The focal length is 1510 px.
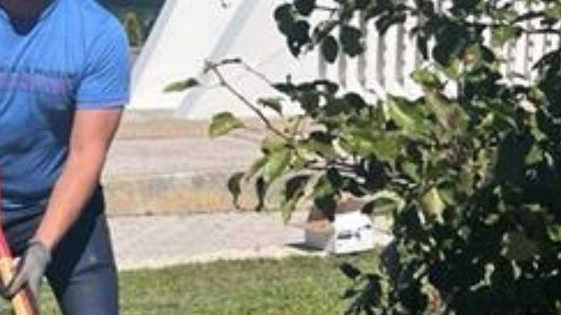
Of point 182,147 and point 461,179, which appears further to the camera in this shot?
point 182,147

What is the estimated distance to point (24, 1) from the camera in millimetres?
3935

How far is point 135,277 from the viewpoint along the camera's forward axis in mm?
8951

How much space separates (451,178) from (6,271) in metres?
1.41

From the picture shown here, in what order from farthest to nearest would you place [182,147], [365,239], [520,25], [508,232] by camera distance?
[182,147], [365,239], [520,25], [508,232]

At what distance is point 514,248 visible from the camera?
2.33m

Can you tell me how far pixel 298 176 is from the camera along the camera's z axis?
2897mm

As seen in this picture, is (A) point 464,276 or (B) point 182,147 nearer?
(A) point 464,276

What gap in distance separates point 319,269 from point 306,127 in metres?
5.79

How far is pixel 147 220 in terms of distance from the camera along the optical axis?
1191cm

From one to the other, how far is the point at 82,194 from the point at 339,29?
1.08 metres

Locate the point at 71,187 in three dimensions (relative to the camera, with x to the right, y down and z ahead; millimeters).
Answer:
(-524, 76, 3817)

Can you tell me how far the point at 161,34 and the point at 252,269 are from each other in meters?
10.1

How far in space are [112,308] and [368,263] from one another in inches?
173

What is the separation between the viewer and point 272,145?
108 inches

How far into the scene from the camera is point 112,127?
393 cm

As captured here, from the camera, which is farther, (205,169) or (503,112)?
(205,169)

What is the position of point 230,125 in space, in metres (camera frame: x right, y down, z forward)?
(-0.09, -0.06, 2.83)

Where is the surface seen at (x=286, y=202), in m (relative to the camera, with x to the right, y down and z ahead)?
(0.01, 0.09, 2.89)

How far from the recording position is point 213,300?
7982 mm

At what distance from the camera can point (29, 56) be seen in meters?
3.93

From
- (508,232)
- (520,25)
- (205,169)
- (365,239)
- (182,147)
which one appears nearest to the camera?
(508,232)

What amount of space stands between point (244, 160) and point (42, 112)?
11.6m
